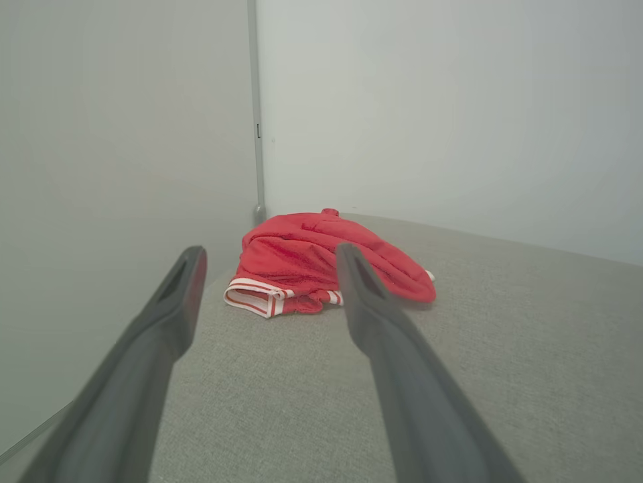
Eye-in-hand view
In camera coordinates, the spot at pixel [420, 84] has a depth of 0.68 m.
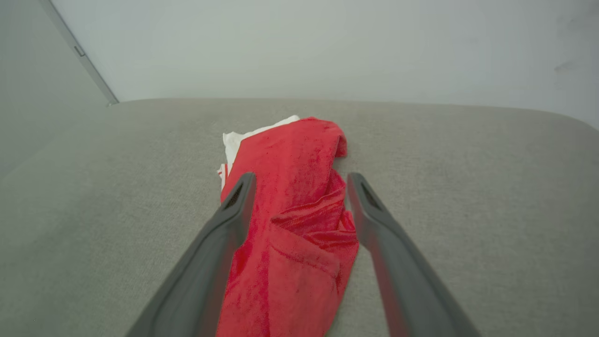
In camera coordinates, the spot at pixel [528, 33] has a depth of 0.44 m.
